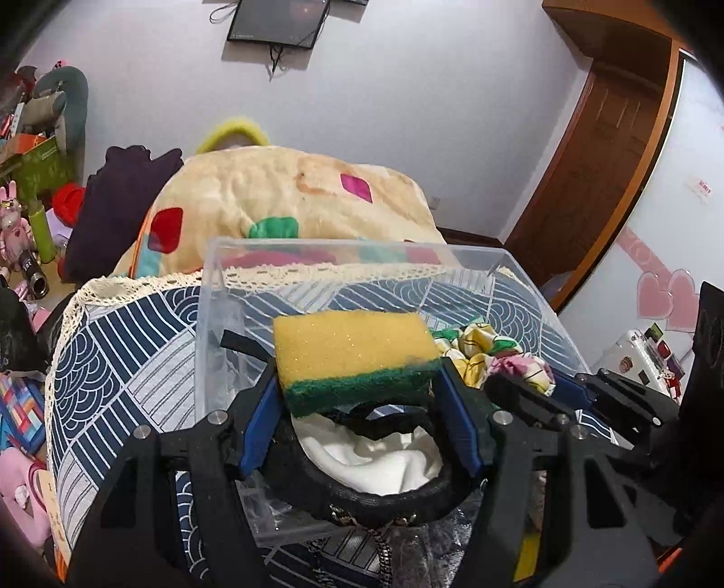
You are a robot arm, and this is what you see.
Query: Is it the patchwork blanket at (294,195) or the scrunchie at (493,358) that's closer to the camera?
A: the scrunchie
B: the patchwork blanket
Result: A
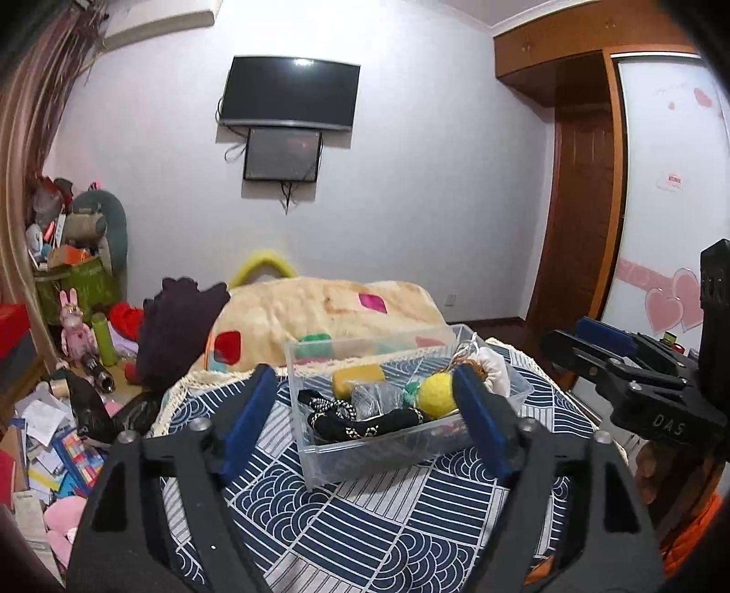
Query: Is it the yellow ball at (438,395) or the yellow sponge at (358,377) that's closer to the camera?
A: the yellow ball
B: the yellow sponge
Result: A
